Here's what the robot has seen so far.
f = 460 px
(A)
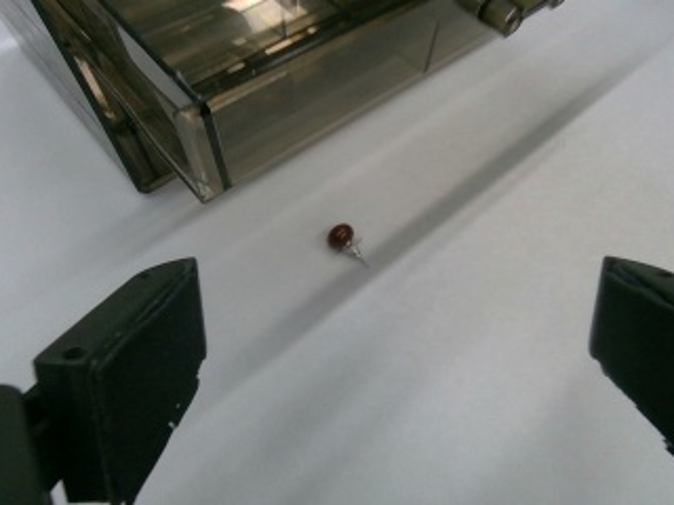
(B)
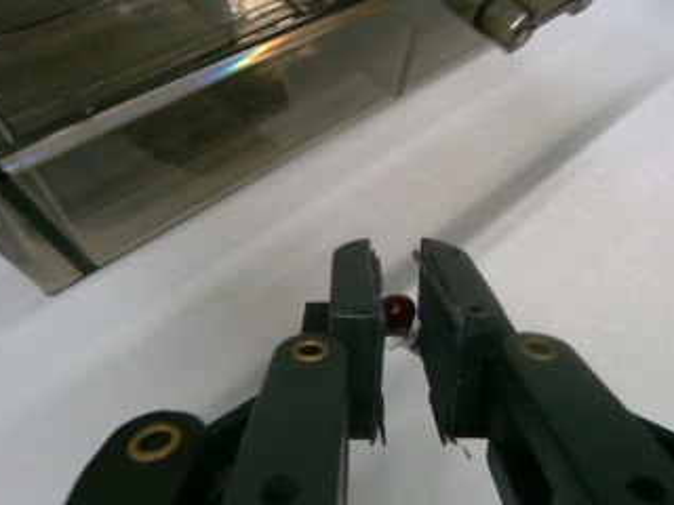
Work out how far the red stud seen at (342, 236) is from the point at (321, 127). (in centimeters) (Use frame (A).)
6.4 cm
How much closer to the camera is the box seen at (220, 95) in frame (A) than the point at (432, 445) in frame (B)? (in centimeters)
3.7 cm
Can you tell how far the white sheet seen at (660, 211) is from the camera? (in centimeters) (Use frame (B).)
17.8 cm
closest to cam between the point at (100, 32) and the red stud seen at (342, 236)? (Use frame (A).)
the point at (100, 32)
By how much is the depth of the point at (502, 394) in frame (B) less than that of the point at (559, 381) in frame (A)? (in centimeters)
9.2 cm
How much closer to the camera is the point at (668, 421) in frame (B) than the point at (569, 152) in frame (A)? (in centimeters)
8.2 cm
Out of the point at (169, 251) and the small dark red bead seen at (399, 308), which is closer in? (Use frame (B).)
the small dark red bead seen at (399, 308)
